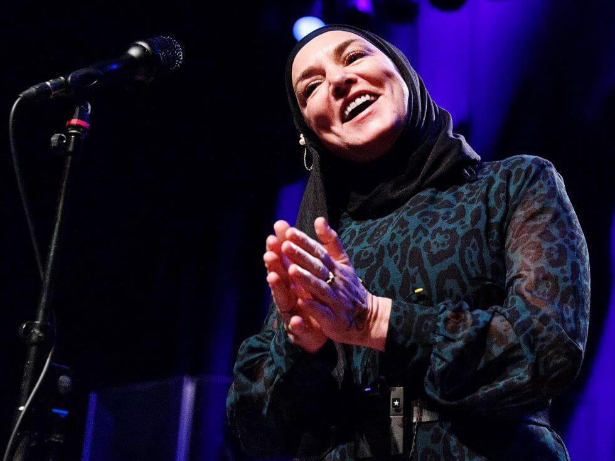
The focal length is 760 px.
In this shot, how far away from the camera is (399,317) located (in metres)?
1.12

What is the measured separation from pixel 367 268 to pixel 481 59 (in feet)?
7.64

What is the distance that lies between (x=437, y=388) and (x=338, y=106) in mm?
711

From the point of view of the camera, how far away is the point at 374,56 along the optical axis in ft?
5.42

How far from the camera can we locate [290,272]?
105cm

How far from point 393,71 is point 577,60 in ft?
5.91

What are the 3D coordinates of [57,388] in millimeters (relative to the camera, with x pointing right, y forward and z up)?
(-518, 1591, -328)

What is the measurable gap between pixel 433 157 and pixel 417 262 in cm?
25

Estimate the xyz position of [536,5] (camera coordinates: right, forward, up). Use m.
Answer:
(1.02, 3.34, 1.00)

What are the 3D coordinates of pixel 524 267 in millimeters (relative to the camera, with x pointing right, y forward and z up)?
(336, 1160, -57)

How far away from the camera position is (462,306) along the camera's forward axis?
3.70 feet

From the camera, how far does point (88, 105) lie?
1760mm

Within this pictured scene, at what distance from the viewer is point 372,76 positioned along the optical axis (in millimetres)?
1589

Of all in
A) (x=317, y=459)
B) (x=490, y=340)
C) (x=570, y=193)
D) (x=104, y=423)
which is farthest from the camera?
(x=104, y=423)

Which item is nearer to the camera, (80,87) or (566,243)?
(566,243)

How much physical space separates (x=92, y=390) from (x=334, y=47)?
8.24ft

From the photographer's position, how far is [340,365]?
129cm

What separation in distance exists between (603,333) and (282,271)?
201 cm

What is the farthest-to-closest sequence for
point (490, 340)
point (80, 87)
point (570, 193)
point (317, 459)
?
point (570, 193) > point (80, 87) > point (317, 459) > point (490, 340)

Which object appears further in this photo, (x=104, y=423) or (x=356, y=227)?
(x=104, y=423)

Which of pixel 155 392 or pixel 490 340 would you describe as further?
pixel 155 392

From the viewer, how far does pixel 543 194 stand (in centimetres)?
126

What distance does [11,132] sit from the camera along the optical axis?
1.72m
